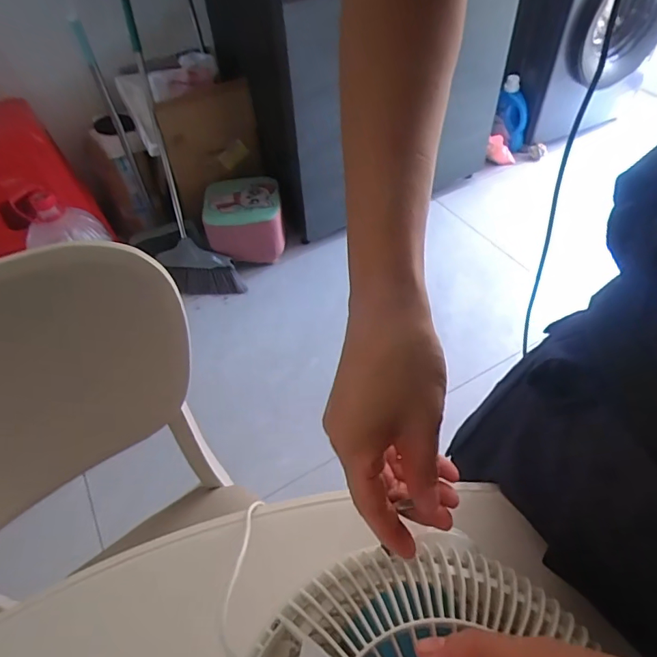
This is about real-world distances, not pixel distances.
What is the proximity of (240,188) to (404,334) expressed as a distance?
1501 millimetres

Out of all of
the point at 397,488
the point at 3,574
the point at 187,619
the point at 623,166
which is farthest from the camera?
the point at 623,166

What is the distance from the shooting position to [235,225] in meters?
1.520

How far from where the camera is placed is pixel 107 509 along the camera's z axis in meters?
1.158

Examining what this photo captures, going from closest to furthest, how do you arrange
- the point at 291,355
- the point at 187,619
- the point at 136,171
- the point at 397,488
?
the point at 397,488, the point at 187,619, the point at 291,355, the point at 136,171

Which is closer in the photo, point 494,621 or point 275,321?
point 494,621

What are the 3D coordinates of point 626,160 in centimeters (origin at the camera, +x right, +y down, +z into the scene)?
(133.7, -75.2, 212.9)

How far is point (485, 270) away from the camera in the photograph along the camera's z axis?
1665 mm

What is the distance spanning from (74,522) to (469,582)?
1.142 metres

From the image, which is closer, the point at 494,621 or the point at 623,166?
the point at 494,621

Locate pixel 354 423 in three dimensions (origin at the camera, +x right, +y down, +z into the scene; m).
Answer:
(0.013, 0.046, 0.230)

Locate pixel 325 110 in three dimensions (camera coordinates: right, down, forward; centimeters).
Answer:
(-0.9, -62.5, 136.4)

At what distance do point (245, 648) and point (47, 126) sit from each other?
1.658m

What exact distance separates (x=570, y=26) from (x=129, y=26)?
4.761 ft

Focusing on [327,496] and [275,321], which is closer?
[327,496]

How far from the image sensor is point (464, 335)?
4.600 ft

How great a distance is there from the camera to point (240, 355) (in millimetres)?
1404

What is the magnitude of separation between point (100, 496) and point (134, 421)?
0.730 m

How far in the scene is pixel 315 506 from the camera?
39.4 centimetres

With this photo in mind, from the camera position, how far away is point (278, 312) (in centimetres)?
152.6

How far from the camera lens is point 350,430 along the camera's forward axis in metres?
0.231

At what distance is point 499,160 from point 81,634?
191.2 cm

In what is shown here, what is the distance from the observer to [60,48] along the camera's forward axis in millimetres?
1330
